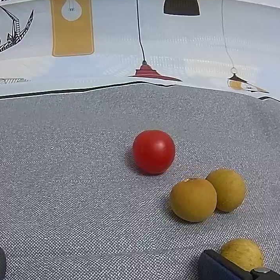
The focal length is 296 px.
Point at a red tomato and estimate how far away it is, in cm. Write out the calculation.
Position in the image: (153, 151)
Opposite edges: (154, 129), (154, 175)
Size in the image = 175 - 129 = 46 px
True size: about 3.2 cm
Depth = focal length * true size / size in the image = 296 * 3.2 / 46 = 20.6 cm
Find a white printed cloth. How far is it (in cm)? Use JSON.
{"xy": [106, 36], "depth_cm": 38.9}
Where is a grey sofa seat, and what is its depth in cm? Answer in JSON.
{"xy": [47, 195], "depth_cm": 18.4}
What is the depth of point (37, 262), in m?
0.144
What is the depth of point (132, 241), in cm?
15.6
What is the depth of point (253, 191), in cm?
18.8
